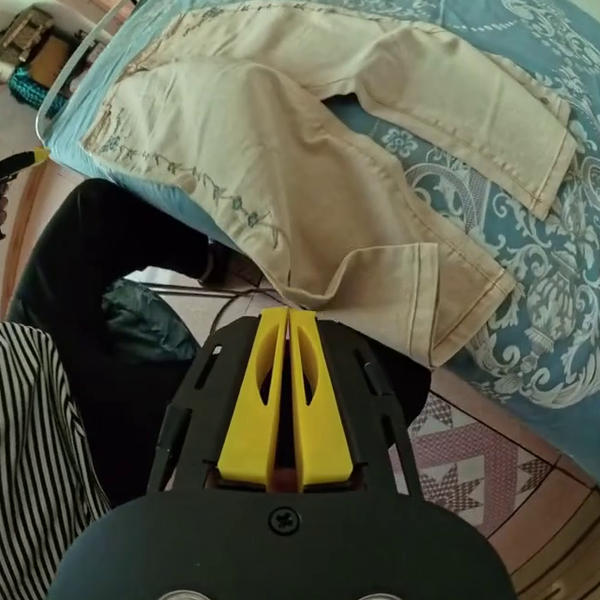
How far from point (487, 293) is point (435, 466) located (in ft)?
2.388

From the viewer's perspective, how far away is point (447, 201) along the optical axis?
0.748 ft

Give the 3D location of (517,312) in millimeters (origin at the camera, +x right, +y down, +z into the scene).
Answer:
(203, 7, 199)

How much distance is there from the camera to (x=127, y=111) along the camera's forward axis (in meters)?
0.392

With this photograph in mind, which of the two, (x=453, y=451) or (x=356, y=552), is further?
(x=453, y=451)

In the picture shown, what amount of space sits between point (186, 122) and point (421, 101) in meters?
0.320

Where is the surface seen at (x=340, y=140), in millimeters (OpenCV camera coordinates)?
(46, -174, 259)

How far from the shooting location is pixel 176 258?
0.644 m

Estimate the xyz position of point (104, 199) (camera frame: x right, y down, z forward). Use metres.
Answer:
(-0.356, -0.194, 0.387)

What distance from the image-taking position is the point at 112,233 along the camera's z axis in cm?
38.8

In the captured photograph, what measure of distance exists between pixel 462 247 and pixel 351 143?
0.156 metres

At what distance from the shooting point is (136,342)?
30.9cm

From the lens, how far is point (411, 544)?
3.7cm

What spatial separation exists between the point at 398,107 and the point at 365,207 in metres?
0.137

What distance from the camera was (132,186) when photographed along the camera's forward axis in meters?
0.386

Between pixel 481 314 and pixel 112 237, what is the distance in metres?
0.541

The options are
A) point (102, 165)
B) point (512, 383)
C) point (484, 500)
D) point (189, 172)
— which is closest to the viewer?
point (512, 383)

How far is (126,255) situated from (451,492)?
3.613 ft

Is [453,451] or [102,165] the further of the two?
[453,451]

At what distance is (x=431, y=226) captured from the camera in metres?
0.230

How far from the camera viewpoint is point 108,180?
406 millimetres

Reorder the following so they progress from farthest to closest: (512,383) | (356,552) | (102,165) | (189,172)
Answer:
(102,165) → (189,172) → (512,383) → (356,552)

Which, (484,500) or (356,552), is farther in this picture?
(484,500)
